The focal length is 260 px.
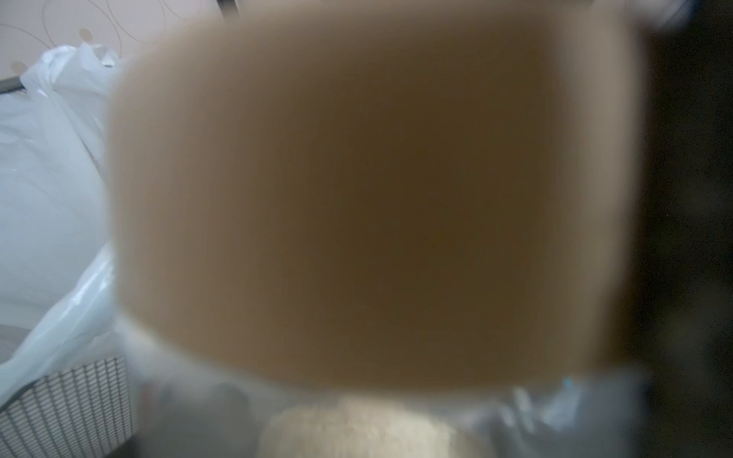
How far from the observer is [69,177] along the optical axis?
0.233 metres

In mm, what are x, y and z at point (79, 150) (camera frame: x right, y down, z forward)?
(-247, -64, 222)

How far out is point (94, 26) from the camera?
457mm

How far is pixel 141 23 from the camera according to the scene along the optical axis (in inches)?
20.37

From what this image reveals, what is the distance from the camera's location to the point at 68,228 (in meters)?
0.249

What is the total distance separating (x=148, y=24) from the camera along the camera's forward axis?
528 millimetres

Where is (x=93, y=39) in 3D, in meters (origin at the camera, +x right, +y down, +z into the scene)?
(-0.487, -0.322, 0.460)

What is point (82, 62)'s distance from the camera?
0.179 metres

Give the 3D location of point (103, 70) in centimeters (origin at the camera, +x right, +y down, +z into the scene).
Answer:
(-18.5, -10.6, 18.1)

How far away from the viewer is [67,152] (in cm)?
22.1

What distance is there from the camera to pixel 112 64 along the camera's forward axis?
187 mm

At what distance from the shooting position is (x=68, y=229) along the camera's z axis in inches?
9.82
